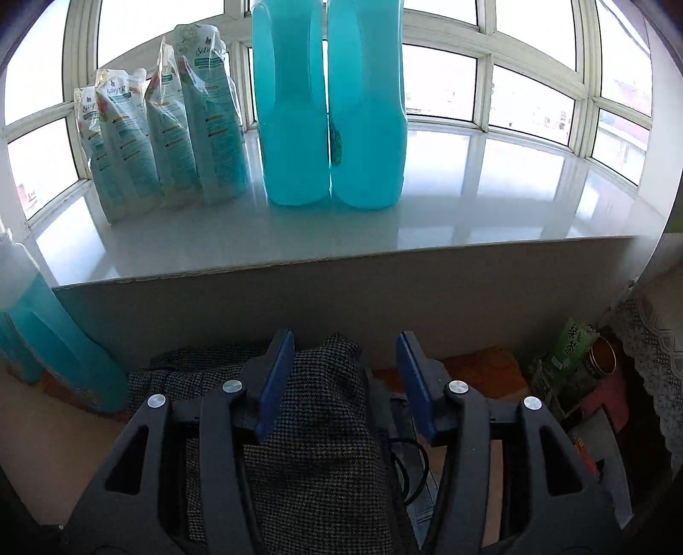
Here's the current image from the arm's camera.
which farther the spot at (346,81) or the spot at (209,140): The spot at (209,140)
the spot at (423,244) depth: 19.0 centimetres
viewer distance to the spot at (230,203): 26.1 centimetres
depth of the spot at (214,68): 20.1 centimetres
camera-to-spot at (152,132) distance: 21.6 centimetres
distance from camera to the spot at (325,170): 23.5 centimetres
